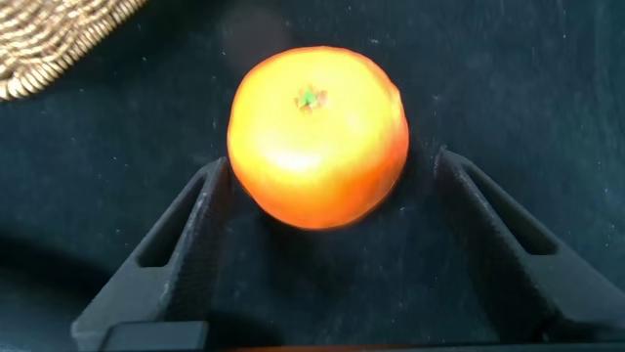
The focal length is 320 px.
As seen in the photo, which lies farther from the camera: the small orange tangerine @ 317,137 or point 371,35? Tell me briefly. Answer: Farther: point 371,35
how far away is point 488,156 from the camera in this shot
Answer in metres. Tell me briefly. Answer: Close to 0.180 m.
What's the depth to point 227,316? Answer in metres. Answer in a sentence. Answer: It's roughly 0.144 m from the lens.
